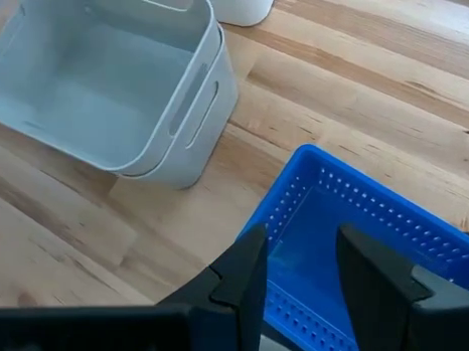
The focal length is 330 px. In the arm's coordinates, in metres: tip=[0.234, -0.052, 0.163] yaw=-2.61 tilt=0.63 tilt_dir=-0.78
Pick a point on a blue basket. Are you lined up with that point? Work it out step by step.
Blue basket: pixel (323, 195)
Spot straight below the gripper: (319, 253)
Gap right in the image ≈ 0.006 m
Gap up in the image ≈ 0.049 m
Image right, in the arm's axes = (cos(yaw), sin(yaw)) = (cos(-2.61), sin(-2.61)) = (-0.862, -0.507)
Image up, in the arm's axes = (-sin(yaw), cos(yaw)) = (0.507, -0.862)
Move = gap right * image right + gap up * image up = 0.006 * (-0.862, -0.507) + 0.049 * (0.507, -0.862) = (0.020, -0.045) m
Target = tip + move = (0.234, -0.052) + (0.020, -0.045) = (0.254, -0.097) m
Length of the move = sqrt(0.020^2 + (-0.045)^2) = 0.049 m
Lined up (within 0.02 m)? 0.049 >= 0.02, so no
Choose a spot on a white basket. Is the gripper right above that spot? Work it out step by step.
White basket: pixel (96, 66)
Spot straight below the gripper: (319, 253)
Gap right in the image ≈ -0.233 m
Gap up in the image ≈ 0.197 m
Image right, in the arm's axes = (cos(yaw), sin(yaw)) = (cos(-2.61), sin(-2.61)) = (-0.862, -0.507)
Image up, in the arm's axes = (-sin(yaw), cos(yaw)) = (0.507, -0.862)
Move = gap right * image right + gap up * image up = -0.233 * (-0.862, -0.507) + 0.197 * (0.507, -0.862) = (0.301, -0.052) m
Target = tip + move = (0.234, -0.052) + (0.301, -0.052) = (0.535, -0.104) m
Length of the move = sqrt(0.301^2 + (-0.052)^2) = 0.305 m
Lined up (within 0.02 m)? 0.305 >= 0.02, so no
